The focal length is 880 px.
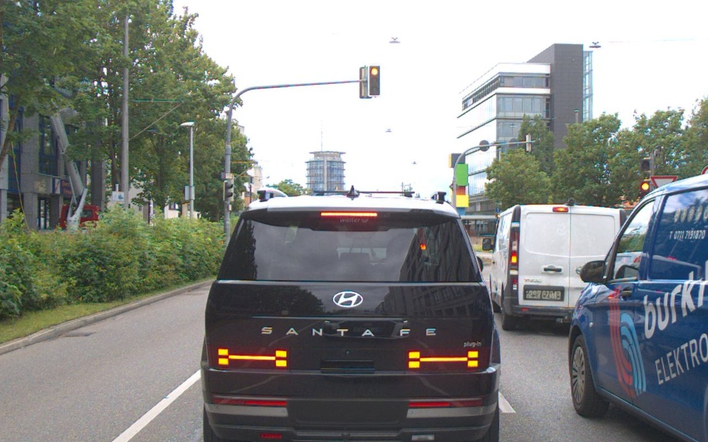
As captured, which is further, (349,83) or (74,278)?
(349,83)

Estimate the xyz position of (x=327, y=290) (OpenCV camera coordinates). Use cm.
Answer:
(-14, 37, 488)

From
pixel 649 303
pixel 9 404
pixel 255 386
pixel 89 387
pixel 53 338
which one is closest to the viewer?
pixel 255 386

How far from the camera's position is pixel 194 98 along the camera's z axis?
46.6 m

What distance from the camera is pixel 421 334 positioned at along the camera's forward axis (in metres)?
4.87

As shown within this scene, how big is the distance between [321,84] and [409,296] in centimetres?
2413

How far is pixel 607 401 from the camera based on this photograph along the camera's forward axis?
7045 millimetres

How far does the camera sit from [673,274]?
569cm

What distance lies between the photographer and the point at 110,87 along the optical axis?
42.8m

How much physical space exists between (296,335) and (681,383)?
2357 mm

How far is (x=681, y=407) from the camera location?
5.30m

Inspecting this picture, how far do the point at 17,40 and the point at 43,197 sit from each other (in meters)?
23.2

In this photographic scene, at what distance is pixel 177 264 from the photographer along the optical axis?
878 inches

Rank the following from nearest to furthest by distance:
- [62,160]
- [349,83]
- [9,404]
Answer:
[9,404]
[349,83]
[62,160]

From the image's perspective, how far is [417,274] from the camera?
4.93 meters

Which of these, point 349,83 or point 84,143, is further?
point 84,143

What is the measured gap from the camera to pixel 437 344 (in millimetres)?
4931

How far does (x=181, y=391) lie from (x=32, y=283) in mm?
7520

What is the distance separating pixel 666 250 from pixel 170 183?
47.4 m

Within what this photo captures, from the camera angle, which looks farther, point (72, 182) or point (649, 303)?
point (72, 182)

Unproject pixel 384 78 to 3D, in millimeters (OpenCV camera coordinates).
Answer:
(963, -4289, 27927)

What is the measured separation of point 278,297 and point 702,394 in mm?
2486

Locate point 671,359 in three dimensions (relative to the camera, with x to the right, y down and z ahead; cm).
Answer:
(196, 81, 539)
